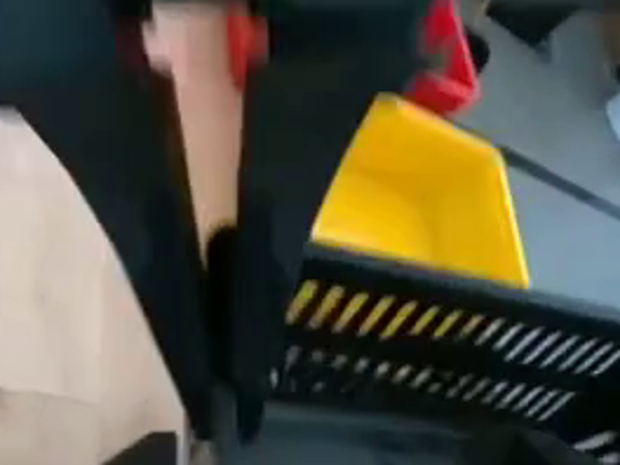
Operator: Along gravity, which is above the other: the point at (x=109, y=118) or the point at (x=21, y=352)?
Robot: The point at (x=109, y=118) is higher.
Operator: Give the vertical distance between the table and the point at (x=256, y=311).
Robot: Its height is 18.8 centimeters.
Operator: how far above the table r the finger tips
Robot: The drop is 20.2 centimeters.
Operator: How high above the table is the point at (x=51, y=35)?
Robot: It's 20.6 centimeters up.
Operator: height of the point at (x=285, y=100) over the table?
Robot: Its height is 21.7 centimeters.
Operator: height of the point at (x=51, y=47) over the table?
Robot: Its height is 20.6 centimeters.
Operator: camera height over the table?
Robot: It's 28.1 centimeters up.
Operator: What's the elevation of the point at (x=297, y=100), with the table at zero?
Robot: Its height is 21.8 centimeters.
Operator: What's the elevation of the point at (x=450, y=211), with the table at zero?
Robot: Its height is 3.8 centimeters.
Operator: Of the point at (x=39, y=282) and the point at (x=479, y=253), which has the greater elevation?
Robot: It's the point at (x=479, y=253).
